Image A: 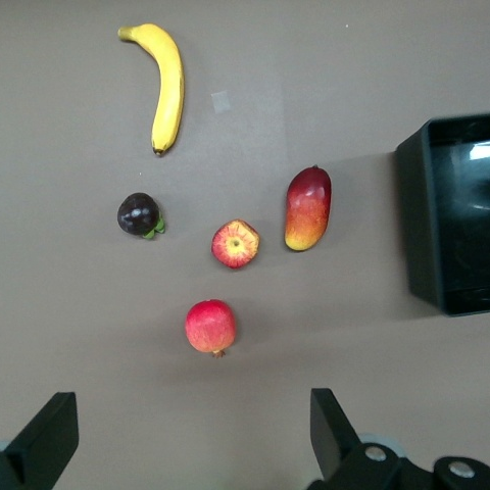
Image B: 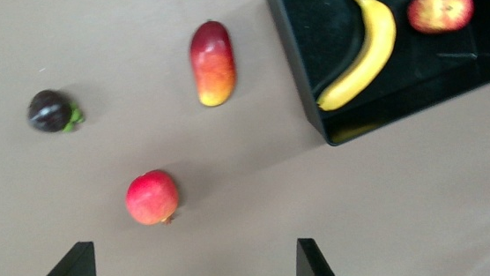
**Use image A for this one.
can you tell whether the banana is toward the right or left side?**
left

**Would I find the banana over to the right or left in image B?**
right

